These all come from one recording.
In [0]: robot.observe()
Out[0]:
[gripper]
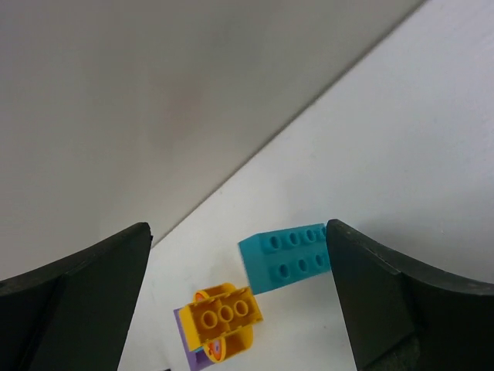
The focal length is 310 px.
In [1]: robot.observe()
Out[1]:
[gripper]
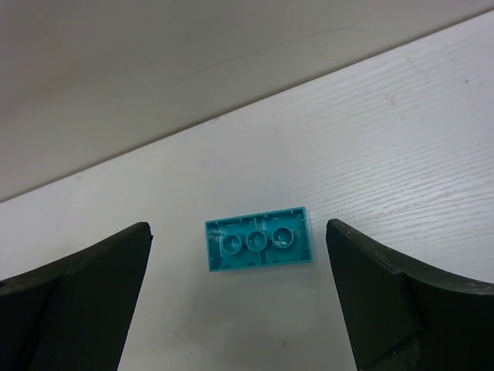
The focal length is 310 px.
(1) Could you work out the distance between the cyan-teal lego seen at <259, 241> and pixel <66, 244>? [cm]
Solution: 17
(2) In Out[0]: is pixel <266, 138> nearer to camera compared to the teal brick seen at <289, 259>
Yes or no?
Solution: no
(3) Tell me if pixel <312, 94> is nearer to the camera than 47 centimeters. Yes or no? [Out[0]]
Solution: yes
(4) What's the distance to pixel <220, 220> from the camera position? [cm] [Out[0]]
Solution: 31
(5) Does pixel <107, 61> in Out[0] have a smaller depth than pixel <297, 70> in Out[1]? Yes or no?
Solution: yes
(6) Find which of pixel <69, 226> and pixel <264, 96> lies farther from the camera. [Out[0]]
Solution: pixel <69, 226>
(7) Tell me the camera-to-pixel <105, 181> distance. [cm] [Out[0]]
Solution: 23
